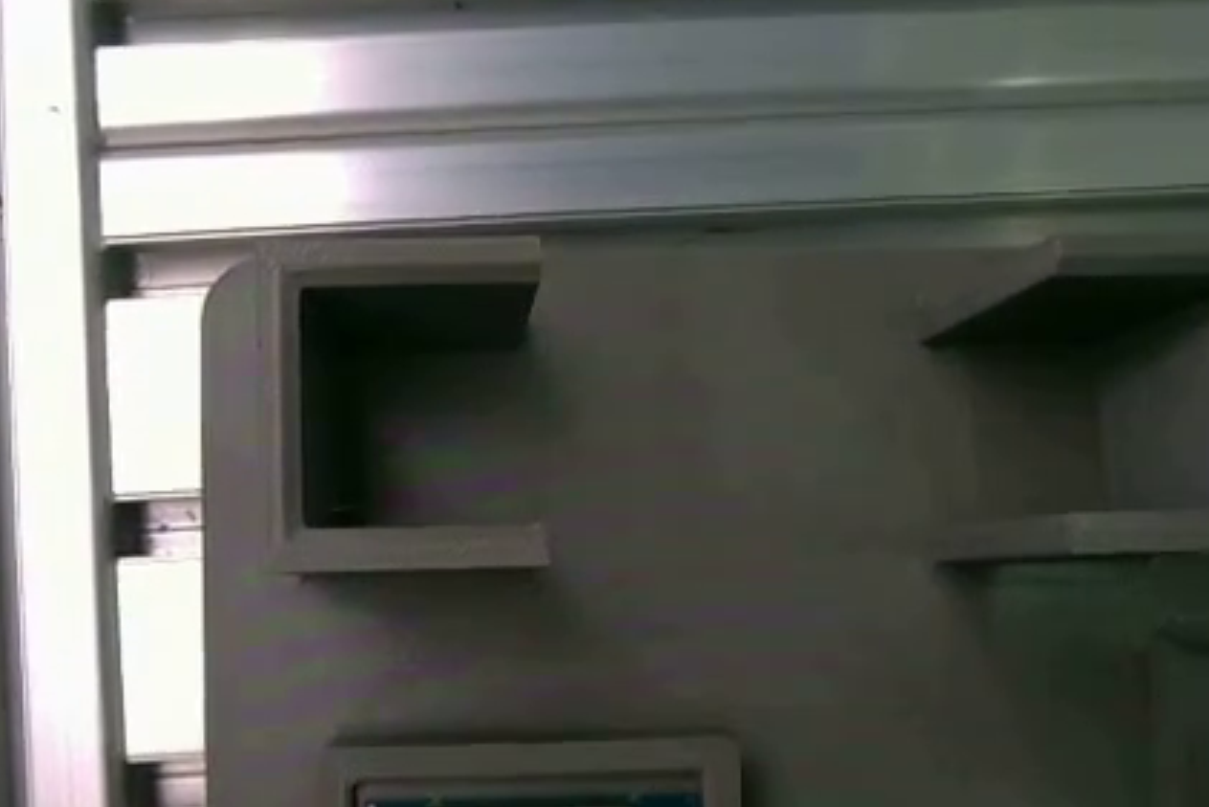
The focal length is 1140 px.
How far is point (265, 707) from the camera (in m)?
0.168
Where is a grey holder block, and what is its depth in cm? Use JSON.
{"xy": [1155, 377], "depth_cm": 15.6}
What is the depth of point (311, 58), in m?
0.178
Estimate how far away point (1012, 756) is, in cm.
16.9
